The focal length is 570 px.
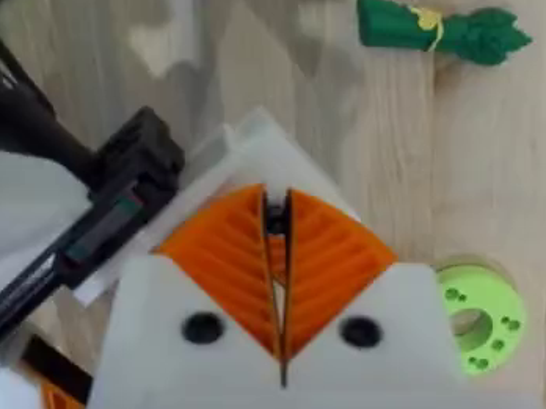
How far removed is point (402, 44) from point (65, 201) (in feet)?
0.769

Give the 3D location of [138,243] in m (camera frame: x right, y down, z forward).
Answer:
(-0.048, 0.014, 0.204)

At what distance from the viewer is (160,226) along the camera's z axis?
0.200 metres

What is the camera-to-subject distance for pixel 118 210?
7.80 inches

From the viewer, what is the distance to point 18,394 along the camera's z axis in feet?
0.723

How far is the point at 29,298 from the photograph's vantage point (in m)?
0.207

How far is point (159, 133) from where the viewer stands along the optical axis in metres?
0.218

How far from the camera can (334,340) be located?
0.110m

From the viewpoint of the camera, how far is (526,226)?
0.418m

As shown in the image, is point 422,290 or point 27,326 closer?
point 422,290

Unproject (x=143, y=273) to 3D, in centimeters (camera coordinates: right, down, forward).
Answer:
(-2.8, 1.5, 12.3)

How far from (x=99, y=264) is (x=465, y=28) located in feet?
0.839

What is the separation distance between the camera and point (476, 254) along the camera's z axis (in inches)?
16.67

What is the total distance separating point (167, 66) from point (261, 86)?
0.198 ft

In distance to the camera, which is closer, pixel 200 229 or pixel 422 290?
pixel 422 290

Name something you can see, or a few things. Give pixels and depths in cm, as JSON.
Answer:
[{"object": "green vegetable", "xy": [441, 27], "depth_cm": 33.9}]

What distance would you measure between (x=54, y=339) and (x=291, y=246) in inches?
13.27

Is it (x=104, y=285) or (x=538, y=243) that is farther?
(x=538, y=243)
